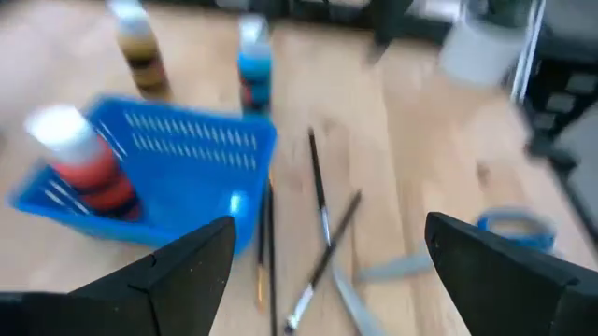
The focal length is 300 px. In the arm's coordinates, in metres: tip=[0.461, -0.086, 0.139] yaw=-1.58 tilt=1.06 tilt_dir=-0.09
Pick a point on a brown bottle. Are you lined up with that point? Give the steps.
Brown bottle: pixel (140, 51)
Where the gripper would land, going straight down: (288, 325)
Error right in the image ≈ -0.157 m
Error up in the image ≈ 0.219 m
Image right, in the arm's axes = (cos(yaw), sin(yaw)) = (cos(-1.58), sin(-1.58)) = (-0.009, -1.000)
Image up, in the arm's axes = (-sin(yaw), cos(yaw)) = (1.000, -0.009)
Move = error right × image right + error up × image up = -0.157 × (-0.009, -1.000) + 0.219 × (1.000, -0.009) = (0.220, 0.155) m
Target = tip + move = (0.461, -0.086) + (0.220, 0.155) = (0.681, 0.069) m
Length of the move = √(0.220² + 0.155²) = 0.269 m
Lined up (within 0.02 m)? 0.269 ≥ 0.02, so no
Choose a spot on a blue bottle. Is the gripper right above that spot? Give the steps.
Blue bottle: pixel (254, 68)
Where the gripper would land, going straight down: (288, 325)
Error right in the image ≈ -0.046 m
Error up in the image ≈ 0.201 m
Image right, in the arm's axes = (cos(yaw), sin(yaw)) = (cos(-1.58), sin(-1.58)) = (-0.009, -1.000)
Image up, in the arm's axes = (-sin(yaw), cos(yaw)) = (1.000, -0.009)
Move = error right × image right + error up × image up = -0.046 × (-0.009, -1.000) + 0.201 × (1.000, -0.009) = (0.201, 0.044) m
Target = tip + move = (0.461, -0.086) + (0.201, 0.044) = (0.662, -0.042) m
Length of the move = √(0.201² + 0.044²) = 0.206 m
Lined up (within 0.02 m)? 0.206 ≥ 0.02, so no
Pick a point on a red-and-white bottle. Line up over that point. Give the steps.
Red-and-white bottle: pixel (80, 153)
Where the gripper would land, going straight down: (288, 325)
Error right in the image ≈ -0.138 m
Error up in the image ≈ 0.070 m
Image right, in the arm's axes = (cos(yaw), sin(yaw)) = (cos(-1.58), sin(-1.58)) = (-0.009, -1.000)
Image up, in the arm's axes = (-sin(yaw), cos(yaw)) = (1.000, -0.009)
Move = error right × image right + error up × image up = -0.138 × (-0.009, -1.000) + 0.070 × (1.000, -0.009) = (0.071, 0.137) m
Target = tip + move = (0.461, -0.086) + (0.071, 0.137) = (0.532, 0.051) m
Length of the move = √(0.071² + 0.137²) = 0.154 m
Already lined up (within 0.02 m)? 0.154 ≥ 0.02, so no
